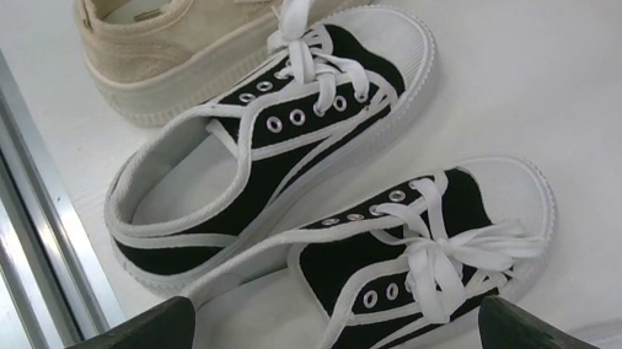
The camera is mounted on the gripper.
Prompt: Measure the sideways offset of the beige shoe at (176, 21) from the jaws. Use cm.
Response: 9.6 centimeters left

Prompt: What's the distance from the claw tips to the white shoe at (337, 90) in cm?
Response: 16.4 centimeters

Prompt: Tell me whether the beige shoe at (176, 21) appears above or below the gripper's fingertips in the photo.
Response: above

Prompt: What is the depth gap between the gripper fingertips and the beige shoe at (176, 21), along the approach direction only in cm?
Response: 20.4 centimeters

